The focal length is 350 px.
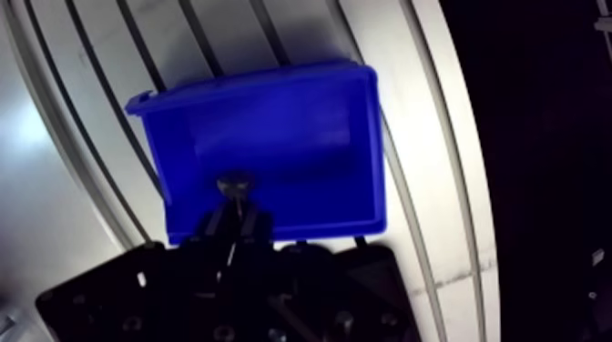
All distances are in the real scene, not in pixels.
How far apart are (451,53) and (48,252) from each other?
47.8cm

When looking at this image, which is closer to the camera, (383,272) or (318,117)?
(318,117)

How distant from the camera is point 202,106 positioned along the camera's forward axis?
263 mm

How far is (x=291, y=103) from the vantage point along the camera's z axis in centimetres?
25.7

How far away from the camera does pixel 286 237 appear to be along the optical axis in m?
0.225

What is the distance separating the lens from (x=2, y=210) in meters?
0.324

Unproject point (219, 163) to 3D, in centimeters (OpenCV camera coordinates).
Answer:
(-6.8, -1.4, 28.2)

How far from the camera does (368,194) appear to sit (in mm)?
234

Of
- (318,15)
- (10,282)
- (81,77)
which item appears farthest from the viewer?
(10,282)

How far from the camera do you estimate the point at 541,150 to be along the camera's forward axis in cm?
112.7

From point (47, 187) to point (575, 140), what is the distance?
160.3 cm

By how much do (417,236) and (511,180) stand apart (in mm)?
1135

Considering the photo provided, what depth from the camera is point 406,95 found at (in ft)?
0.819

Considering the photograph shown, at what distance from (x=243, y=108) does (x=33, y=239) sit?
1.081ft

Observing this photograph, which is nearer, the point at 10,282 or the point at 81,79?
the point at 81,79

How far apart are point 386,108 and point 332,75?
0.299 feet

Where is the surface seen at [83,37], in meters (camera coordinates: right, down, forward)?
(-0.194, -0.127, 0.246)

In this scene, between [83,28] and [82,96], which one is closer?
[83,28]

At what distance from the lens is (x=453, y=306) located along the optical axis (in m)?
0.337

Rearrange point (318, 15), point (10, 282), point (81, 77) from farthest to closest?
point (10, 282)
point (81, 77)
point (318, 15)

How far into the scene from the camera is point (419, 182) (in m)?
0.279

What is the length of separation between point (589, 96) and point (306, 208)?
1428 millimetres

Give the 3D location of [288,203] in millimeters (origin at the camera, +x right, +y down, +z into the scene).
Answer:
(-10, 16, 250)
